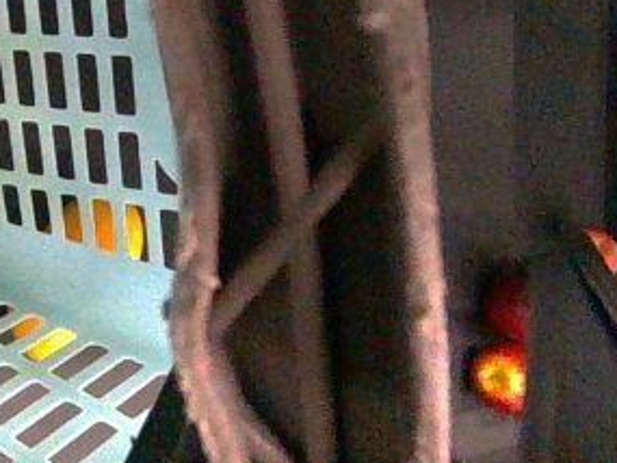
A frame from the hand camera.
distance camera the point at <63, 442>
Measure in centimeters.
~25.1 centimeters.
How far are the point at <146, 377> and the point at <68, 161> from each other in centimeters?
~7.6 centimeters.
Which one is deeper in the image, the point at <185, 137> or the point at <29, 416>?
The point at <29, 416>.
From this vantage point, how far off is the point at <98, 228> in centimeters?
~28.5 centimeters.
